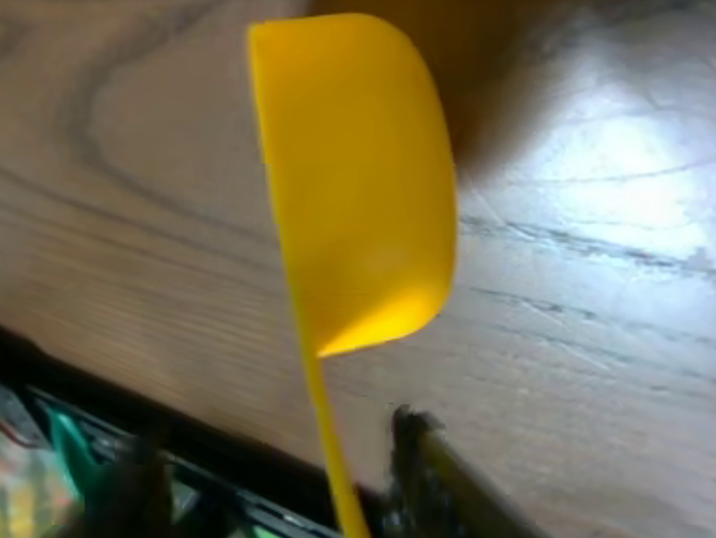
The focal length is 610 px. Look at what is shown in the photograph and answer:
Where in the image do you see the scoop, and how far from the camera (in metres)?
(359, 168), 0.098 metres

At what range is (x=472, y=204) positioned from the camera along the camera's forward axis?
148mm

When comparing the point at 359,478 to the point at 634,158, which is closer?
the point at 634,158

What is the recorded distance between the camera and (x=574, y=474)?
0.625 ft

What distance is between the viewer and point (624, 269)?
0.465 ft

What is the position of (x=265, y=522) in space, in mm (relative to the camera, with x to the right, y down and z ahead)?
(-44, 119, 286)

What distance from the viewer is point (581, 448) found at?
0.599ft

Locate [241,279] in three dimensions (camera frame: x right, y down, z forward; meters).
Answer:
(-0.041, 0.004, 0.210)

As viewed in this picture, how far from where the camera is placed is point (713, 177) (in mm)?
122

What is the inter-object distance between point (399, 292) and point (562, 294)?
64 mm

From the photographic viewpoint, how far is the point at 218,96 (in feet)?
0.532

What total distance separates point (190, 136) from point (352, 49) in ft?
0.292

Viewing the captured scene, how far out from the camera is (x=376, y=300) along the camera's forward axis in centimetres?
10.2

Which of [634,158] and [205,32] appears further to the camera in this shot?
[205,32]

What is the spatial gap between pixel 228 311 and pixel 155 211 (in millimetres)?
46

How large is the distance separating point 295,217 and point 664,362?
102 millimetres

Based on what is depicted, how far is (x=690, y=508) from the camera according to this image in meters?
0.177

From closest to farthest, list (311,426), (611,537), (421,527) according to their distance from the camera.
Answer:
(421,527)
(611,537)
(311,426)
